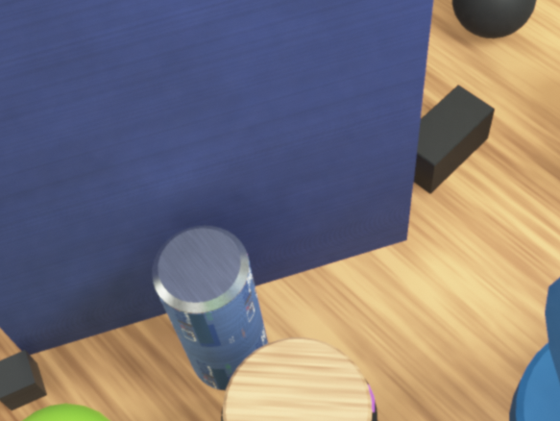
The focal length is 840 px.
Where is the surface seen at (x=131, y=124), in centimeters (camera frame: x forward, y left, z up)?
(40.9, 7.2, 4.2)

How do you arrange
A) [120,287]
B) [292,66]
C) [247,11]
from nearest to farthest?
[247,11]
[292,66]
[120,287]

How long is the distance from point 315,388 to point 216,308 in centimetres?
6.7

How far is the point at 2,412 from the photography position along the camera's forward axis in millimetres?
558

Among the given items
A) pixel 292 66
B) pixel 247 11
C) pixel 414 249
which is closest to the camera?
pixel 247 11

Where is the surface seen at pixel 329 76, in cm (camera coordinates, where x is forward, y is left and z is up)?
(42.2, -2.5, 6.8)

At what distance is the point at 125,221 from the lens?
0.477 metres

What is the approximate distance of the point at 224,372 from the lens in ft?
1.704

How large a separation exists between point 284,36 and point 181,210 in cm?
13.9

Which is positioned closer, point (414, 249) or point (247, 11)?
point (247, 11)

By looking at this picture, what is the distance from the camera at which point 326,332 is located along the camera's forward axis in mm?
570

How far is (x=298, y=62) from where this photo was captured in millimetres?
407

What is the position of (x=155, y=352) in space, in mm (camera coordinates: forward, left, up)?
(572, 85, -97)

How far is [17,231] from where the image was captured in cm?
45.4

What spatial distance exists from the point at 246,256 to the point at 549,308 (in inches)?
6.28

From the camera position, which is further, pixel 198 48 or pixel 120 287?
pixel 120 287

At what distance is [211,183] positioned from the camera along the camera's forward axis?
18.50 inches

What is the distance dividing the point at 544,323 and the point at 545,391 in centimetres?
7.0

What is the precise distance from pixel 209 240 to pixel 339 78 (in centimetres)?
11.3

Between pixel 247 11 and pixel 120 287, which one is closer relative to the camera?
pixel 247 11

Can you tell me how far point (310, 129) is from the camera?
45.5cm

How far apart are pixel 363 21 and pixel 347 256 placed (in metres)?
0.233

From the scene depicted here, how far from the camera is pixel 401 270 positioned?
589 millimetres
